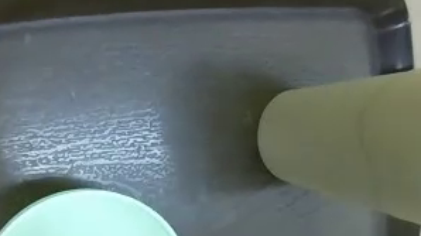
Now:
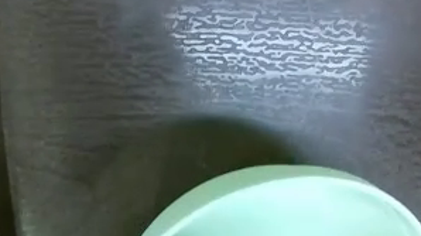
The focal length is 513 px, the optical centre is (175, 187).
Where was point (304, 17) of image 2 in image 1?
[74, 109]
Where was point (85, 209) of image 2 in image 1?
out of view
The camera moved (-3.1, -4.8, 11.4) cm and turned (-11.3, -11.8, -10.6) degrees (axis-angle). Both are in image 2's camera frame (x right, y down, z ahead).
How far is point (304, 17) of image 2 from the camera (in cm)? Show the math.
Same point in image 1: (74, 109)
Lens distortion: too large to triangulate
Depth ≈ 17.3 cm
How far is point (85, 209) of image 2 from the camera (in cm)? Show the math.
Same point in image 1: out of view, so can't triangulate
Depth ≈ 19.0 cm
